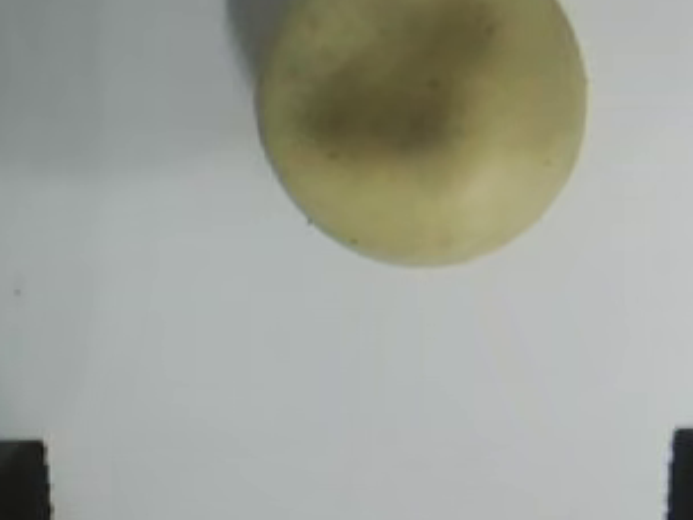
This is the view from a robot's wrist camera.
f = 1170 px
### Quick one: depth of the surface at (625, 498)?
235 mm

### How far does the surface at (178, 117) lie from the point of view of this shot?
213 mm

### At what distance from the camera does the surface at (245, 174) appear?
216 mm

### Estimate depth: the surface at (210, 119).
213 mm

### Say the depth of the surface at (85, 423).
234 mm

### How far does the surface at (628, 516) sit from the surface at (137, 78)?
129 mm

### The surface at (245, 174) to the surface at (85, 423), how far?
61 mm

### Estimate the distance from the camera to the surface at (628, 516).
236 mm

